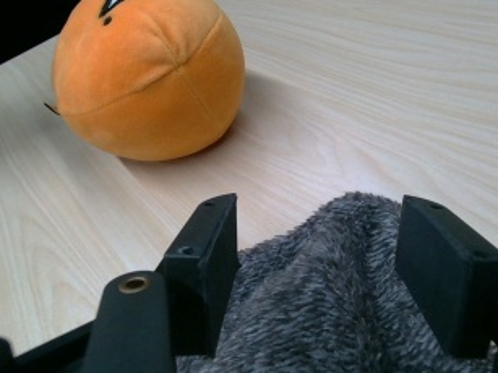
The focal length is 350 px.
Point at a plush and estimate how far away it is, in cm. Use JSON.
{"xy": [148, 64], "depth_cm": 18.8}
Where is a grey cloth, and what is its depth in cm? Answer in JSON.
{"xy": [294, 294], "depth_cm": 10.2}
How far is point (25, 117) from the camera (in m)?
0.363
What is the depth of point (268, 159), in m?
0.239
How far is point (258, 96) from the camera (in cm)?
29.1
